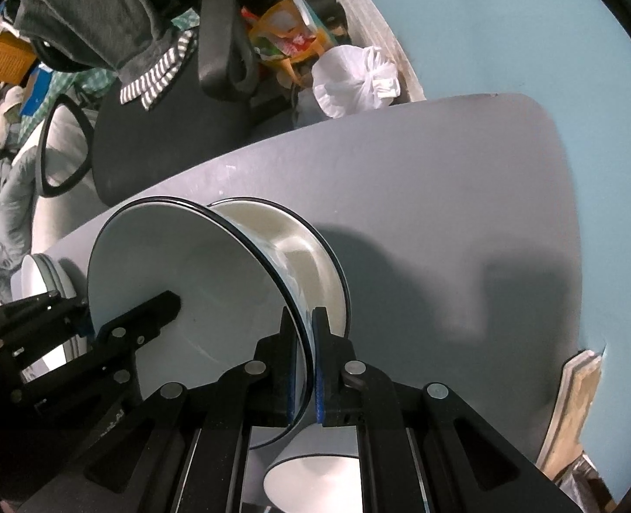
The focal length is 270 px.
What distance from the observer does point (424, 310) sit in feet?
0.555

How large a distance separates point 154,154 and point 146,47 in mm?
285

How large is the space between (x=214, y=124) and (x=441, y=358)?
0.475 meters

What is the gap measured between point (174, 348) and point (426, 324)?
6.31 inches

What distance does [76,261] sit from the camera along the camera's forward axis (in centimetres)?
23.2

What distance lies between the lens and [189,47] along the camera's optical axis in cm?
38.3

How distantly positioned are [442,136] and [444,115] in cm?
1.7

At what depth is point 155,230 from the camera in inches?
4.20

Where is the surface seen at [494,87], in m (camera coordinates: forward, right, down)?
(0.195, 0.193, -0.175)

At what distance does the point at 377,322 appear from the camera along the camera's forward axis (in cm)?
17.6

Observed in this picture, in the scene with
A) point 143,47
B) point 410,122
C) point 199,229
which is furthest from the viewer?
point 143,47

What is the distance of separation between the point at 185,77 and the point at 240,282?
1.694 ft

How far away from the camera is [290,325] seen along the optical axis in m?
0.098

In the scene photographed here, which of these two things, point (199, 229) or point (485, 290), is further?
point (485, 290)

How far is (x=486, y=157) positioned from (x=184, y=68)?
0.570 meters

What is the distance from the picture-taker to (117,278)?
105 millimetres

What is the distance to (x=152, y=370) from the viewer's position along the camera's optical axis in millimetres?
116

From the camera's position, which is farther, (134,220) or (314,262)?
(314,262)

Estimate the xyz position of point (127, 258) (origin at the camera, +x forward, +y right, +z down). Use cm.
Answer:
(10.6, -8.9, 0.1)

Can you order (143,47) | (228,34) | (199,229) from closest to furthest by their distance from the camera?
(199,229) → (228,34) → (143,47)

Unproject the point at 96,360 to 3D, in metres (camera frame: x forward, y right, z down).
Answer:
(0.073, -0.084, 0.042)

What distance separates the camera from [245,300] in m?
0.146

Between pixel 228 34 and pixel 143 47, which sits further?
pixel 143 47
